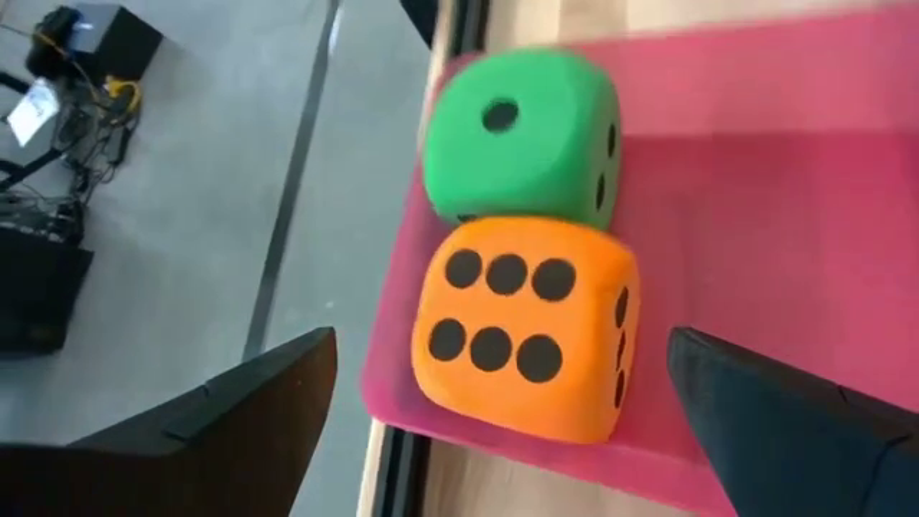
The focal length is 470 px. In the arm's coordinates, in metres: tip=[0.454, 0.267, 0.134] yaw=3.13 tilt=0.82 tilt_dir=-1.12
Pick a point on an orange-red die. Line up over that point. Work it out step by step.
Orange-red die: pixel (524, 323)
Going straight down, the gripper lands at: (569, 373)
Offset right in the image ≈ -0.014 m
Offset up in the image ≈ 0.019 m
Image right, in the arm's axes = (cos(yaw), sin(yaw)) = (cos(3.13), sin(3.13)) = (-1.000, 0.012)
Image up, in the arm's axes = (-sin(yaw), cos(yaw)) = (-0.012, -1.000)
Move = offset right · image right + offset up · image up = -0.014 · (-1.000, 0.012) + 0.019 · (-0.012, -1.000) = (0.014, -0.019) m
Goal = tip + move = (0.454, 0.267) + (0.014, -0.019) = (0.468, 0.248) m
Length of the move = √(0.014² + (-0.019)²) = 0.024 m
Lined up already (within 0.02 m)? 0.024 ≥ 0.02, so no
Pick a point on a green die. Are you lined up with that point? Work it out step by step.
Green die: pixel (524, 137)
Going straight down, the gripper lands at: (569, 373)
Offset right in the image ≈ -0.009 m
Offset up in the image ≈ 0.097 m
Image right, in the arm's axes = (cos(yaw), sin(yaw)) = (cos(3.13), sin(3.13)) = (-1.000, 0.012)
Image up, in the arm's axes = (-sin(yaw), cos(yaw)) = (-0.012, -1.000)
Move = offset right · image right + offset up · image up = -0.009 · (-1.000, 0.012) + 0.097 · (-0.012, -1.000) = (0.008, -0.097) m
Goal = tip + move = (0.454, 0.267) + (0.008, -0.097) = (0.462, 0.170) m
Length of the move = √(0.008² + (-0.097)²) = 0.097 m
Lined up (within 0.02 m)? 0.097 ≥ 0.02, so no
